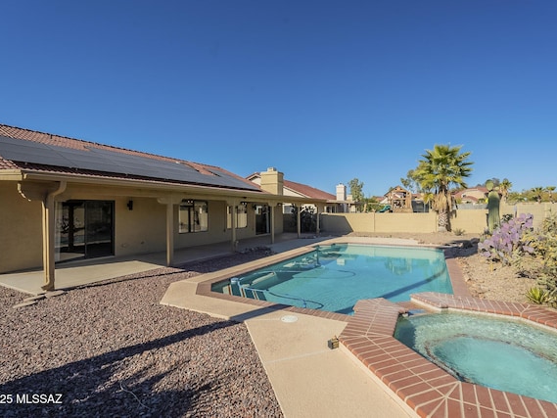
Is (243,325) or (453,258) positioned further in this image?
(453,258)

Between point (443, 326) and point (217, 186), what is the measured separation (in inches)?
534

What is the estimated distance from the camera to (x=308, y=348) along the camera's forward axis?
4036 mm

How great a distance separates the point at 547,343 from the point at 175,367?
539cm

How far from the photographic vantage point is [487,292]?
6958 mm

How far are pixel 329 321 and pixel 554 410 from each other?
2.98 metres

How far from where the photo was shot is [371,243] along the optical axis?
17.5m

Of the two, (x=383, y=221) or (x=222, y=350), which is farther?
(x=383, y=221)

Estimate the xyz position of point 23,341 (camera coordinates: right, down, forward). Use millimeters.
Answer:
(-3767, 1957, 4487)

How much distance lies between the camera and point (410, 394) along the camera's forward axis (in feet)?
9.27

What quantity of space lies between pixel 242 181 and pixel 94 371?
18.8 meters

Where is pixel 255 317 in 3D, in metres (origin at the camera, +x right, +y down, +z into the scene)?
(-0.42, 1.99, 5.39)

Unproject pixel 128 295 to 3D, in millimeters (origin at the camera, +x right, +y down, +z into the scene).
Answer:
(-3429, 1985, 6882)

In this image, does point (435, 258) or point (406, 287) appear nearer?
point (406, 287)

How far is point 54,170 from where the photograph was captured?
9.11 meters

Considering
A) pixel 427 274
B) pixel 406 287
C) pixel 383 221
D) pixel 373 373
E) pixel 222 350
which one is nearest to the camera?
pixel 373 373

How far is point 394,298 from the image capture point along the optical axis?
7718 millimetres

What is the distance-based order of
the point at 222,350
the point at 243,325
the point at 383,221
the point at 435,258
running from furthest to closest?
the point at 383,221 > the point at 435,258 > the point at 243,325 > the point at 222,350

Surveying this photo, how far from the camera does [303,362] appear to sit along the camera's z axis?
368cm

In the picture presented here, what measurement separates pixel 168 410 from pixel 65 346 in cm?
249

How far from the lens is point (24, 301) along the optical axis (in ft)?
20.9

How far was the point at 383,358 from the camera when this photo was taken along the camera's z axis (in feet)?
11.6

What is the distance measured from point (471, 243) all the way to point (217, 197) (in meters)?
13.5
